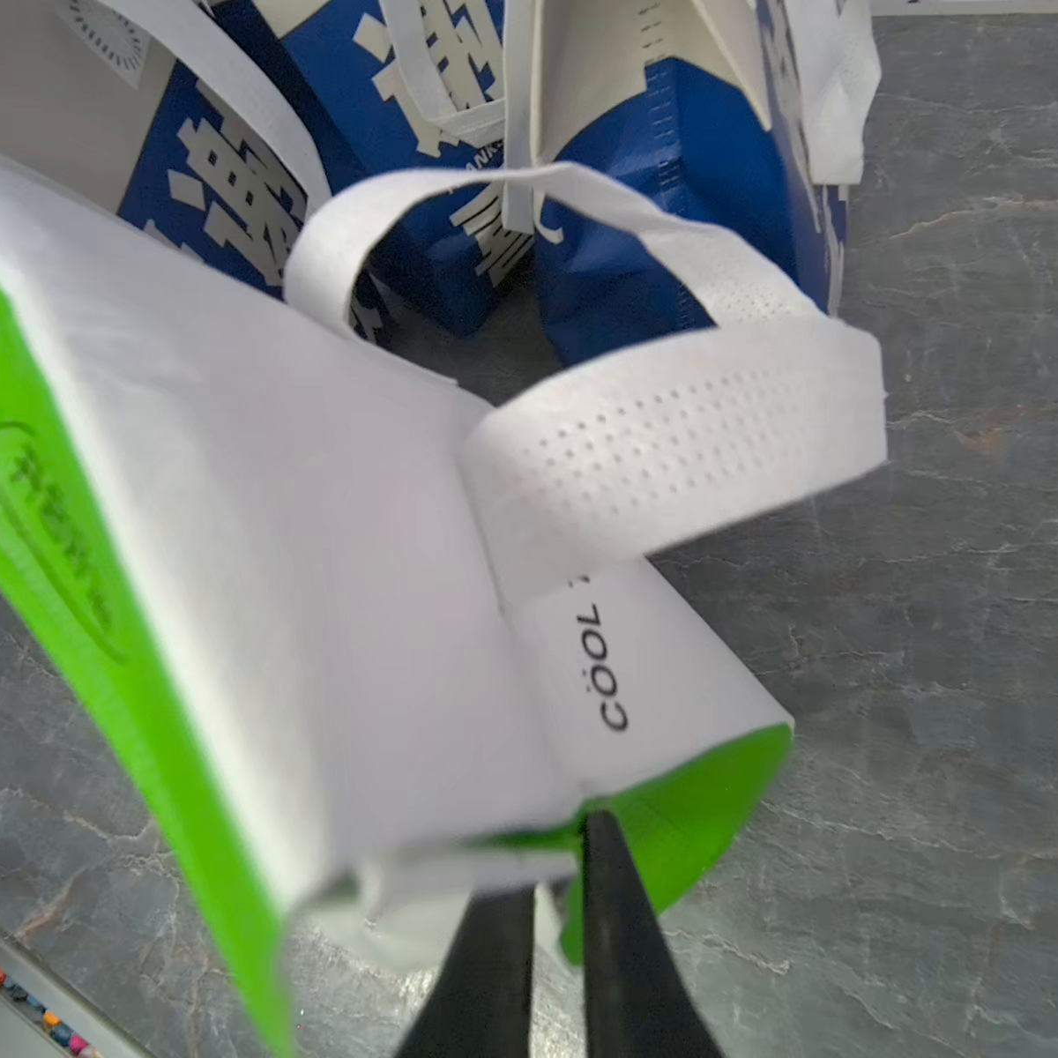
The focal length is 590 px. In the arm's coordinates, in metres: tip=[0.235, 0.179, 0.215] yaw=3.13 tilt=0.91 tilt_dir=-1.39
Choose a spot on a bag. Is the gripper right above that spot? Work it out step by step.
Bag: pixel (663, 85)
Going straight down, the gripper lands at: (556, 852)
Offset right in the image ~ 0.030 m
Offset up in the image ~ 0.206 m
Image right, in the arm's axes = (cos(yaw), sin(yaw)) = (cos(3.13), sin(3.13)) = (-1.000, 0.012)
Image up, in the arm's axes = (-sin(yaw), cos(yaw)) = (-0.012, -1.000)
Move = offset right * image right + offset up * image up = 0.030 * (-1.000, 0.012) + 0.206 * (-0.012, -1.000) = (-0.032, -0.206) m
Goal = tip + move = (0.235, 0.179) + (-0.032, -0.206) = (0.203, -0.027) m
Distance to move = sqrt((-0.032)**2 + (-0.206)**2) = 0.208 m
Lined up (within 0.02 m)? 0.208 >= 0.02, so no
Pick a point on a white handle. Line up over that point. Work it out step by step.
White handle: pixel (286, 130)
Going straight down, the gripper lands at: (556, 852)
Offset right in the image ~ -0.116 m
Offset up in the image ~ 0.233 m
Image right, in the arm's axes = (cos(yaw), sin(yaw)) = (cos(3.13), sin(3.13)) = (-1.000, 0.012)
Image up, in the arm's axes = (-sin(yaw), cos(yaw)) = (-0.012, -1.000)
Move = offset right * image right + offset up * image up = -0.116 * (-1.000, 0.012) + 0.233 * (-0.012, -1.000) = (0.113, -0.234) m
Goal = tip + move = (0.235, 0.179) + (0.113, -0.234) = (0.348, -0.055) m
Distance to move = sqrt(0.113**2 + (-0.234)**2) = 0.260 m
Lined up to begin with (within 0.02 m)? 0.260 >= 0.02, so no
